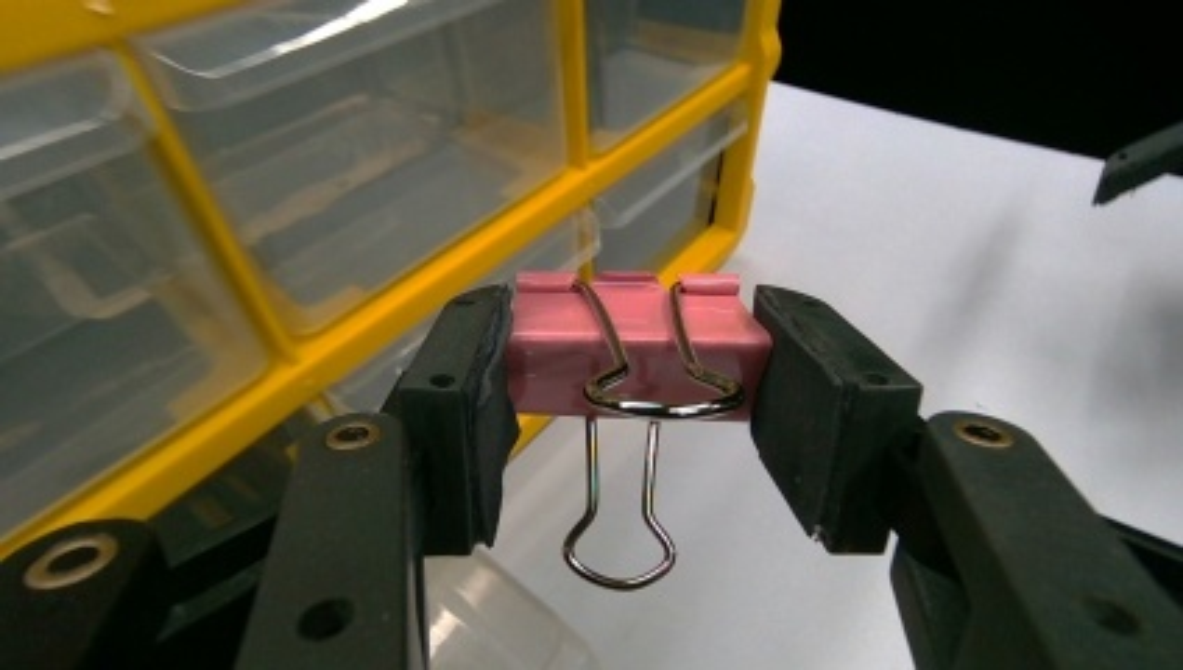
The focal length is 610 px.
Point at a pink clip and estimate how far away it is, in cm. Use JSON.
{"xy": [559, 341], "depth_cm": 8.7}
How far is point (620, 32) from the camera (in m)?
0.210
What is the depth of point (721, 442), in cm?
28.2
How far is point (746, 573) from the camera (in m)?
0.239
